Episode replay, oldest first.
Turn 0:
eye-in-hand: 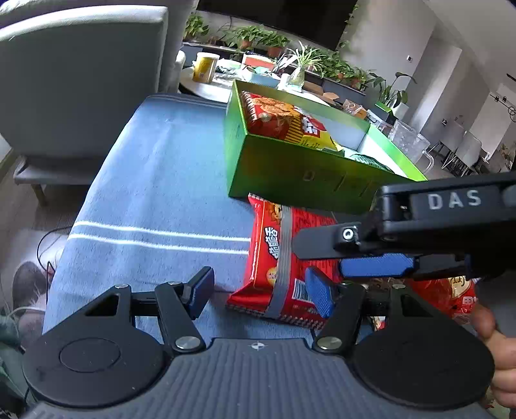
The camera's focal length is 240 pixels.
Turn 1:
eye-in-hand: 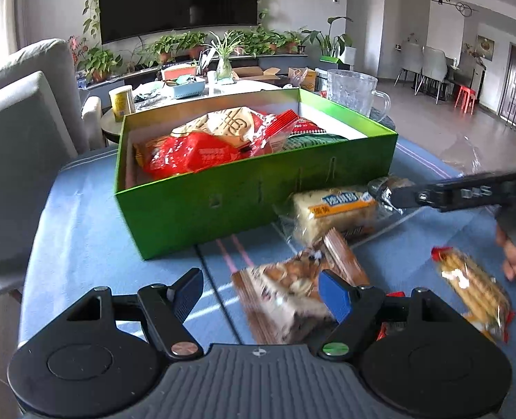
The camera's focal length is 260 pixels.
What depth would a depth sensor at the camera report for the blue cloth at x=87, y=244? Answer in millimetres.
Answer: 201
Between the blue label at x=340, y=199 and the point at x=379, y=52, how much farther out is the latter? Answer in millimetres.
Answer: 3011
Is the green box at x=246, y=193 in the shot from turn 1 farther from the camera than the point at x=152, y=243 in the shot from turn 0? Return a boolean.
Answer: True
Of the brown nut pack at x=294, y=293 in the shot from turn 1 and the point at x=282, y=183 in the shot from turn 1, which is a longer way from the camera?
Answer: point at x=282, y=183 in the shot from turn 1
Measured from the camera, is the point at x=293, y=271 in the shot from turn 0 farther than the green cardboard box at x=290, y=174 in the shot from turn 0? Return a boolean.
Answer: False
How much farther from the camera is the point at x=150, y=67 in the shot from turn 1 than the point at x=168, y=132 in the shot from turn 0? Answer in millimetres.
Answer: 1580
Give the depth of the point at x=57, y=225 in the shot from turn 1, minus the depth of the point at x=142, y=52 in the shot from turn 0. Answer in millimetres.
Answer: -106
